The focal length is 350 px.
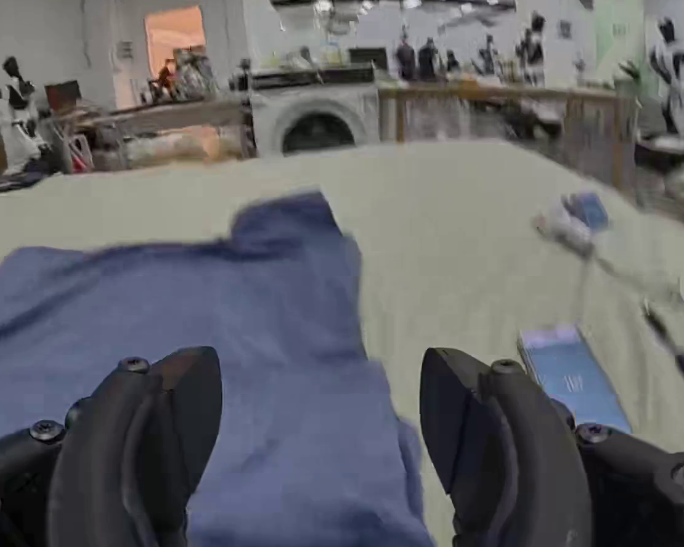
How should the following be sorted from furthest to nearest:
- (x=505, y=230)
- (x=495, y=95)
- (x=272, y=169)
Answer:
(x=495, y=95) → (x=272, y=169) → (x=505, y=230)

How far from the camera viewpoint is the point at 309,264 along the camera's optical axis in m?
0.475

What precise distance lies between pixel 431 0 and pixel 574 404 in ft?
28.774

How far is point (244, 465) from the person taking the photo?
0.249 m

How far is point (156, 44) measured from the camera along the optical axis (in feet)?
15.955

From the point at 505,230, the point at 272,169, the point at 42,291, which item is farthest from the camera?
the point at 272,169

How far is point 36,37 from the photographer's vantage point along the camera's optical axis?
10.054ft

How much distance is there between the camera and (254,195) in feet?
2.505

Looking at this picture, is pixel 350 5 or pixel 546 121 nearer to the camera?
pixel 546 121

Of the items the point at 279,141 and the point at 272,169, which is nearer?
the point at 272,169

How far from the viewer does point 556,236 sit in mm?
508

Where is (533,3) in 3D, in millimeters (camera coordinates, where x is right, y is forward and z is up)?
(3589, 4313, 4527)

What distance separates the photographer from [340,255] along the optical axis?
0.488m

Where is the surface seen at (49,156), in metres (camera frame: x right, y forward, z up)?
(-3.233, 2.802, 1.115)

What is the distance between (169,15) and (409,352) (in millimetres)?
7085

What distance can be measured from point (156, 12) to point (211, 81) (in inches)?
214.87

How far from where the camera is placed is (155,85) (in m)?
3.086

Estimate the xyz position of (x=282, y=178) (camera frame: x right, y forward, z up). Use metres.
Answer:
(-0.152, 0.858, 0.240)

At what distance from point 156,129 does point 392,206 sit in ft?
4.948

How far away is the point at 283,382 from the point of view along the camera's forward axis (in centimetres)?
31.3

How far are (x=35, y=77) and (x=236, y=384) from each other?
20.241 feet

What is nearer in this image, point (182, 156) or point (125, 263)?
point (125, 263)

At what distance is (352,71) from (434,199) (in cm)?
104.1
